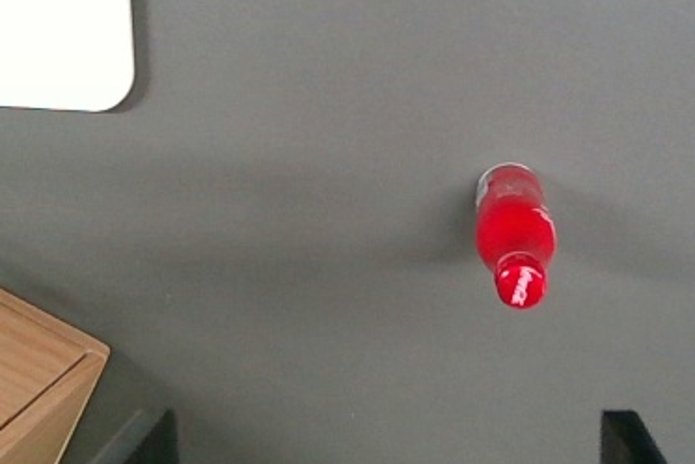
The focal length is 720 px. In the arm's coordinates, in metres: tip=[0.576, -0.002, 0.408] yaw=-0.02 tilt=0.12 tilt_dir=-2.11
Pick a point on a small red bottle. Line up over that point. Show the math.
Small red bottle: pixel (515, 228)
Spot straight below the gripper: (448, 119)
Error right in the image ≈ 0.045 m
Error up in the image ≈ -0.046 m
Image right, in the arm's axes = (cos(yaw), sin(yaw)) = (cos(-0.02), sin(-0.02)) = (1.000, -0.020)
Image up, in the arm's axes = (-sin(yaw), cos(yaw)) = (0.020, 1.000)
Move = error right × image right + error up × image up = 0.045 × (1.000, -0.020) + (-0.046) × (0.020, 1.000) = (0.044, -0.047) m
Target = tip + move = (0.576, -0.002) + (0.044, -0.047) = (0.620, -0.049) m
Length of the move = √(0.044² + (-0.047)²) = 0.064 m
Lined up already (within 0.02 m)? 0.064 ≥ 0.02, so no
